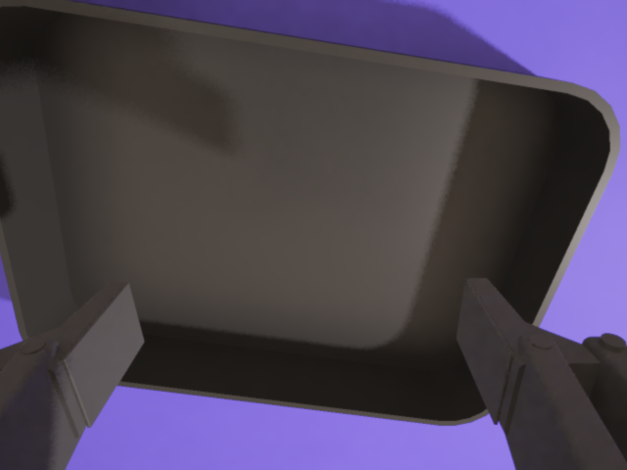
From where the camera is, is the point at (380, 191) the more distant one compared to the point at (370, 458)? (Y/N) N.
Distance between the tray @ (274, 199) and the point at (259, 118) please 3.4 cm.
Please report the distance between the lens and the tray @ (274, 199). 17.6 cm.
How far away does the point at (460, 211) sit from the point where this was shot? 17.4 cm.
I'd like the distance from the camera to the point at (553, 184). 15.9 cm.
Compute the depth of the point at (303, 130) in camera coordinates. 16.2 cm.
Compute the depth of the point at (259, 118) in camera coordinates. 16.1 cm.
